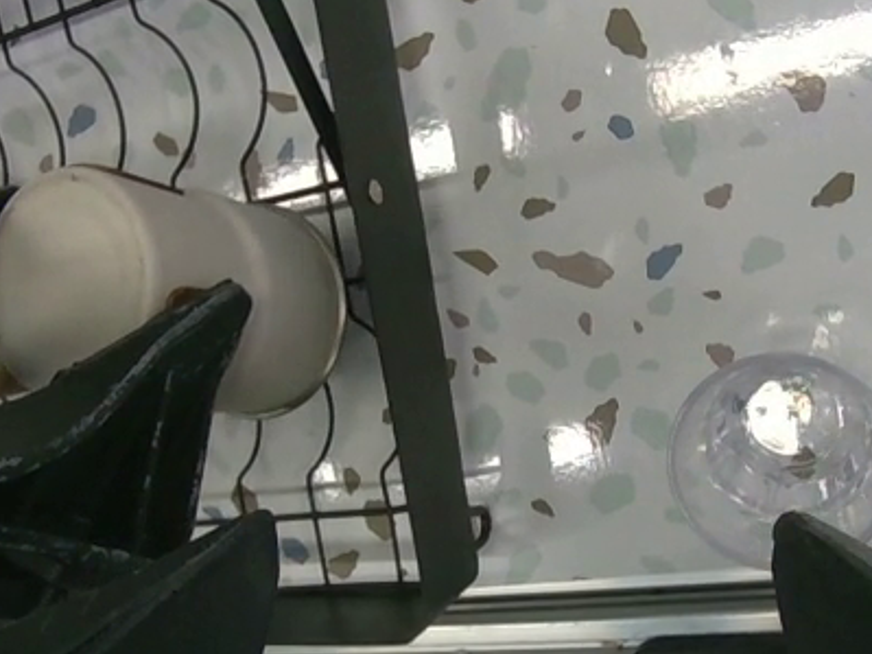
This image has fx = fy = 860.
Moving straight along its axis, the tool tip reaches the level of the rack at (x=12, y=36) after 12 inches.
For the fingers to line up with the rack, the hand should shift 9 inches to the left.
